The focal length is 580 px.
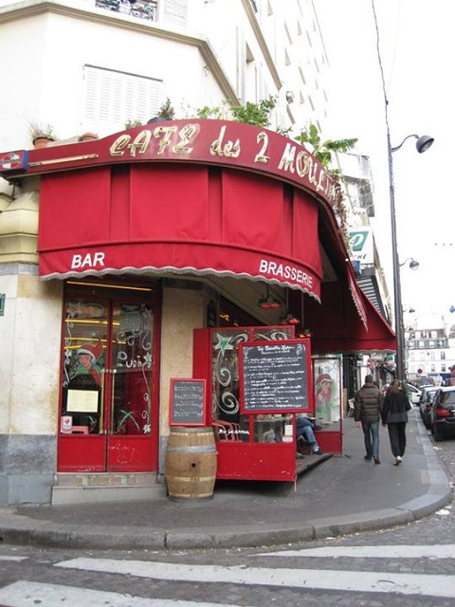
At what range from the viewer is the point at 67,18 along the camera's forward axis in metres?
9.26

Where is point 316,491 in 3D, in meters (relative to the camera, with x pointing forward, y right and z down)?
(8.66, 1.32, 2.81)

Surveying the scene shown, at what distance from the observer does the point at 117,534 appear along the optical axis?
6156 millimetres

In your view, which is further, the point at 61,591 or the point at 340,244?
the point at 340,244

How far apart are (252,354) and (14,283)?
350 centimetres

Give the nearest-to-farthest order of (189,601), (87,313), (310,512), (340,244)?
(189,601) < (310,512) < (87,313) < (340,244)

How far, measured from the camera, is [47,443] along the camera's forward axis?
794 centimetres

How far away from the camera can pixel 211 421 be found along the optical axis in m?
8.57

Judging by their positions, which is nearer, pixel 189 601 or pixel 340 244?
pixel 189 601

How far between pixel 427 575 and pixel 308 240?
15.9ft

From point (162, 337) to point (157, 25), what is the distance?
16.9ft

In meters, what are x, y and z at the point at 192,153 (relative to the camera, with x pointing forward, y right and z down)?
(7.54, -0.45, -1.95)

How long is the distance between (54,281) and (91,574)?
13.9 feet

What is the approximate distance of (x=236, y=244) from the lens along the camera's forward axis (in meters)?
7.54

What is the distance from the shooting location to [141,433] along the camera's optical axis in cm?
849

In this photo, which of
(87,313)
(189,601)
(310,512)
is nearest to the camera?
(189,601)

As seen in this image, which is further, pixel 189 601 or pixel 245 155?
pixel 245 155

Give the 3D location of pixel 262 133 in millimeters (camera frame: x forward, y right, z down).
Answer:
(7934, 473, -2324)

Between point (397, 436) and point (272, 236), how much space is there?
597 cm

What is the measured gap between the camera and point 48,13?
917 centimetres

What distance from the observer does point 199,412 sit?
8.18 m

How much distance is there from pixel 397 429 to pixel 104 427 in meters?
6.29

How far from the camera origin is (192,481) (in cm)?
782
